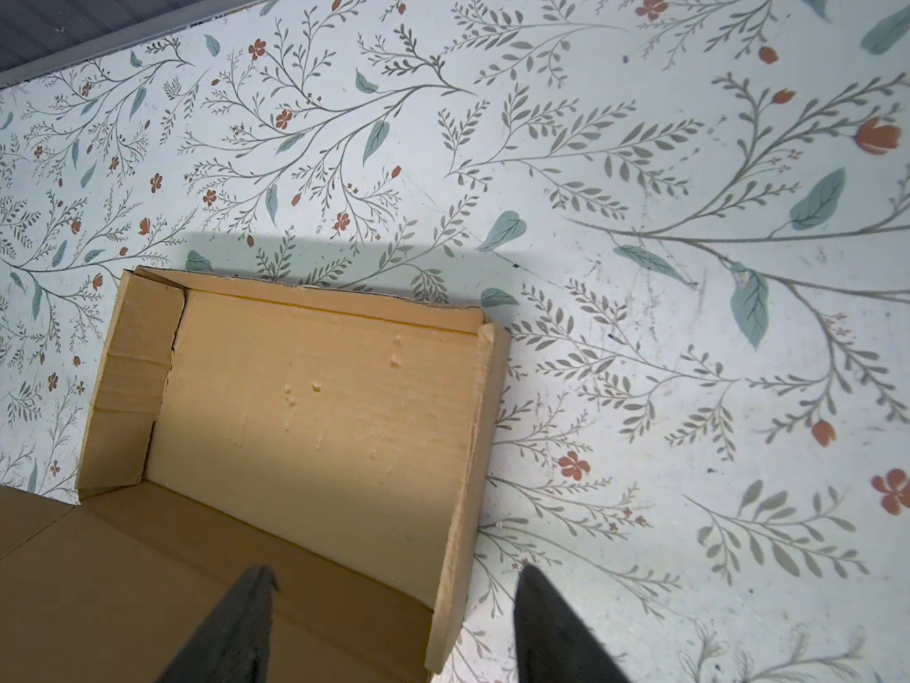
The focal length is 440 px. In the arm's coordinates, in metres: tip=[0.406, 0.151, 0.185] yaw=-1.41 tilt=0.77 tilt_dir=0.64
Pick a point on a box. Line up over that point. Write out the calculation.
Box: pixel (291, 428)
Where the gripper would land: (511, 490)
Offset right in the image ≈ -0.152 m
Offset up in the image ≈ 0.035 m
Image right, in the arm's axes = (cos(yaw), sin(yaw)) = (cos(-1.41), sin(-1.41)) = (0.160, -0.987)
Image up, in the arm's axes = (-sin(yaw), cos(yaw)) = (0.987, 0.160)
Move = offset right · image right + offset up · image up = -0.152 · (0.160, -0.987) + 0.035 · (0.987, 0.160) = (0.010, 0.156) m
Target = tip + move = (0.406, 0.151) + (0.010, 0.156) = (0.416, 0.307) m
Distance to move = √(0.010² + 0.156²) = 0.156 m
Already lined up (within 0.02 m)? 0.156 ≥ 0.02, so no
